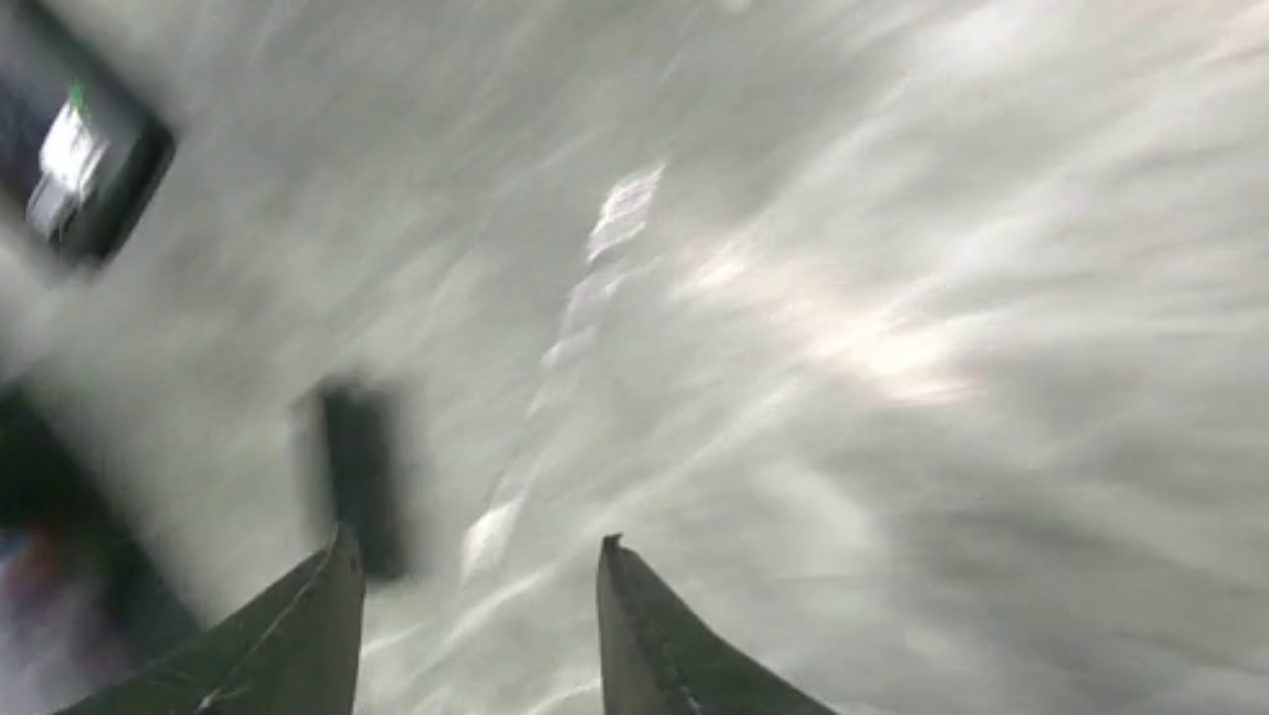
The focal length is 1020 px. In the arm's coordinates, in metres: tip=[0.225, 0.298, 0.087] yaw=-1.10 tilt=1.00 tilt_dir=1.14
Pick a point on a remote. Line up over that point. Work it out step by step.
Remote: pixel (359, 478)
Going straight down, the gripper lands at: (743, 496)
Error right in the image ≈ -0.120 m
Error up in the image ≈ -0.012 m
Image right, in the arm's axes = (cos(yaw), sin(yaw)) = (cos(-1.10), sin(-1.10)) = (0.454, -0.891)
Image up, in the arm's axes = (-sin(yaw), cos(yaw)) = (0.891, 0.454)
Move = error right * image right + error up * image up = -0.120 * (0.454, -0.891) + (-0.012) * (0.891, 0.454) = (-0.065, 0.101) m
New position = tip + move = (0.225, 0.298) + (-0.065, 0.101) = (0.160, 0.399) m
Distance to move = sqrt((-0.065)^2 + 0.101^2) = 0.120 m
Lined up already (within 0.02 m)? 0.120 >= 0.02, so no
